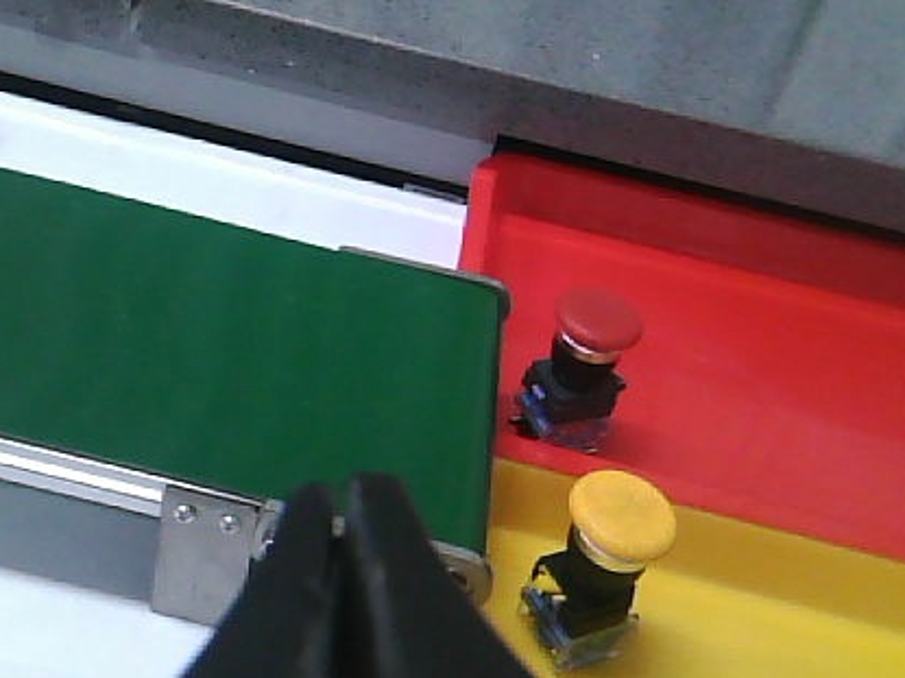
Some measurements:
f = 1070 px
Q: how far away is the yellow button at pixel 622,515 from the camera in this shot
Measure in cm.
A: 37.4 centimetres
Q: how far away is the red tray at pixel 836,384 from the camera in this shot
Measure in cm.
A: 57.3 centimetres
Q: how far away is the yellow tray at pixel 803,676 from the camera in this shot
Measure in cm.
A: 42.4 centimetres
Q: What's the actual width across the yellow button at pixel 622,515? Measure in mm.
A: 37 millimetres
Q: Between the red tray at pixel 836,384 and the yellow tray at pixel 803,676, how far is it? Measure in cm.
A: 19.6 centimetres
